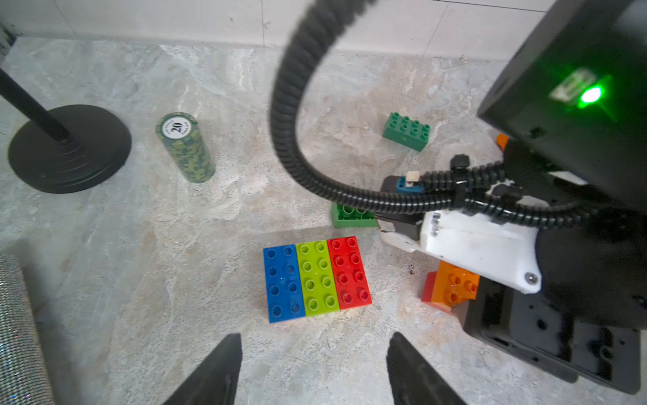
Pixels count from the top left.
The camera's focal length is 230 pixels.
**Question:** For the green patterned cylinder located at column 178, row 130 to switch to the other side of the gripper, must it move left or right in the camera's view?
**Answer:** Right

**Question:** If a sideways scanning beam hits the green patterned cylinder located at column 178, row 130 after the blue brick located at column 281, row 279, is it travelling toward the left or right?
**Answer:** Left

